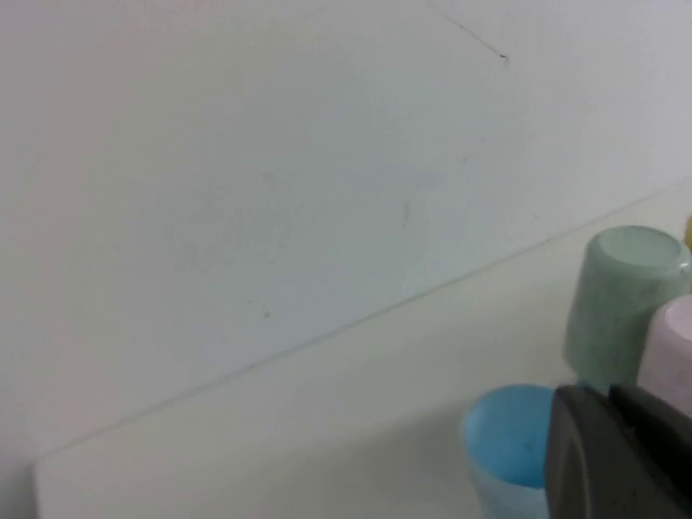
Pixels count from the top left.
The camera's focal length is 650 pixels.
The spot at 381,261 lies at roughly 60.9cm from the camera.
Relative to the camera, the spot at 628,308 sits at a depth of 39.0cm.
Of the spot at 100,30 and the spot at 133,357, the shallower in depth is the spot at 100,30.
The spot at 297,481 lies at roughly 49.3cm from the camera.
